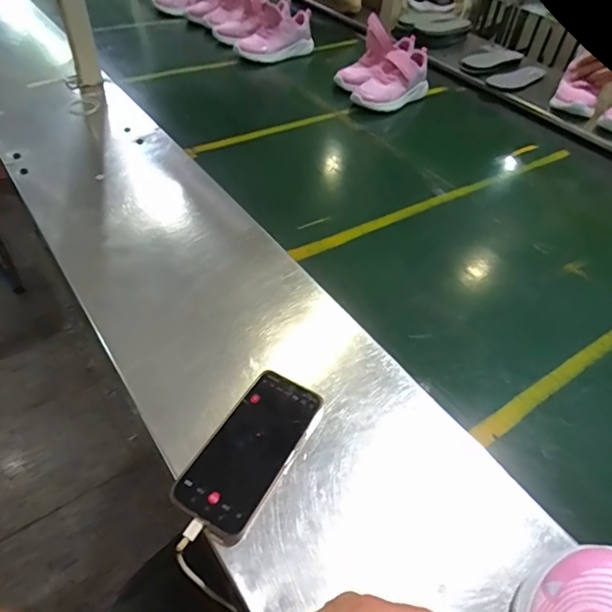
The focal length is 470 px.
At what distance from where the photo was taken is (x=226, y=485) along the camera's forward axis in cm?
42.5

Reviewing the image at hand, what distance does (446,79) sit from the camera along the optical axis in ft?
3.282

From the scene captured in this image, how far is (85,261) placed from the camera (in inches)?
28.76

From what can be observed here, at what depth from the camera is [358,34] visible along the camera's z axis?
3.624ft

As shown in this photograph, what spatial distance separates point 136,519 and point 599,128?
1.263m

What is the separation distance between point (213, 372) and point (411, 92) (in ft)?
2.406

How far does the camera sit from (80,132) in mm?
903

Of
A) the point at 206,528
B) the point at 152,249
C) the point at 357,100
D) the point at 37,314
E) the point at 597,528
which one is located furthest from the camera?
the point at 37,314

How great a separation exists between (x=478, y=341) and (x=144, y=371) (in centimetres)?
39.7

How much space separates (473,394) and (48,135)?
0.887 meters

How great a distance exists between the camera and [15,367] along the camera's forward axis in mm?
1332

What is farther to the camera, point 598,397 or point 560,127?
point 560,127

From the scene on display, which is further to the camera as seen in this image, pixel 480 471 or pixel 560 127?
pixel 560 127

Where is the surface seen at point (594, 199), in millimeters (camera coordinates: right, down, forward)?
(616, -227, 1006)

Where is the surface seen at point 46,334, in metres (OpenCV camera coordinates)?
(-0.780, 0.086, 1.419)

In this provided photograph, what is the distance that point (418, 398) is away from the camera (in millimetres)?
515

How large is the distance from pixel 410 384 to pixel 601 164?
2.482ft

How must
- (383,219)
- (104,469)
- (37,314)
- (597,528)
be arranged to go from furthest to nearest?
(37,314)
(104,469)
(383,219)
(597,528)

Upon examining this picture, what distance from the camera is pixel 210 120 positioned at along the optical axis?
1.029 meters

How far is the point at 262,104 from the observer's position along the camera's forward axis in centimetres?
108.2

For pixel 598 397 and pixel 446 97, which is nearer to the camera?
pixel 598 397

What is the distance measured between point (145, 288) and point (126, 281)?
0.129 ft

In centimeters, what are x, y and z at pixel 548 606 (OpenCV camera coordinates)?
(18.2, 22.6, 35.5)
